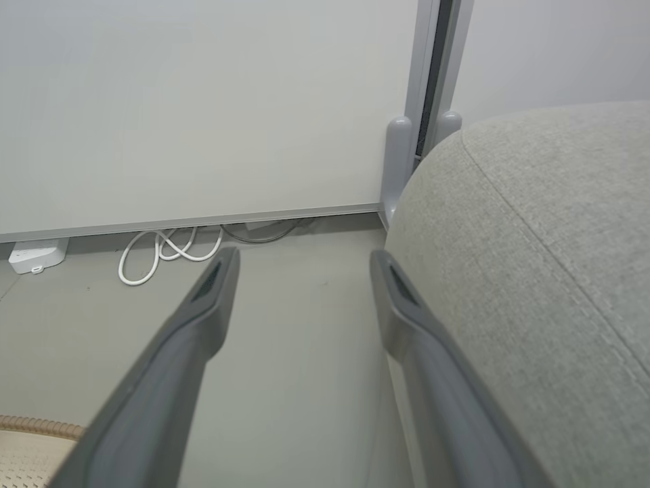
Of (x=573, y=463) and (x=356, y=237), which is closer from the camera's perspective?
(x=573, y=463)

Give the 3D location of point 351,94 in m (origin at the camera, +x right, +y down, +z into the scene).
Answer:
(0.037, -0.221, 0.488)

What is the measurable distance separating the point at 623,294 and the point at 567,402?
0.047 meters

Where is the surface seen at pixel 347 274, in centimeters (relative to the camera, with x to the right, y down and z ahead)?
(3.9, 5.6, 60.1)

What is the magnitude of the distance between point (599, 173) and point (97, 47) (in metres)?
0.547

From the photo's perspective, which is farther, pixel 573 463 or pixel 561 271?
pixel 561 271

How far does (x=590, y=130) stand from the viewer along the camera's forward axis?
0.691 ft

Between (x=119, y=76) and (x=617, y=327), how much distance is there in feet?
1.848

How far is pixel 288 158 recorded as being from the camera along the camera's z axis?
1.785 feet

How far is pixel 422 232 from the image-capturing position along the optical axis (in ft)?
0.816

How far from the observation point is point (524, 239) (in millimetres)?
170

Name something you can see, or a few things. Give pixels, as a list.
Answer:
- white cable (161,251)

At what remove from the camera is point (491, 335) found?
16.4 cm

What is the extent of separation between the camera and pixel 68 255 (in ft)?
2.121

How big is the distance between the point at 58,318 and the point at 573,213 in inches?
27.30

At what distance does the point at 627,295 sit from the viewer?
128 millimetres

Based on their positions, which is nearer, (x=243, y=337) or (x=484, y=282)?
(x=484, y=282)

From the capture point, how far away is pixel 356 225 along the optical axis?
0.708 meters
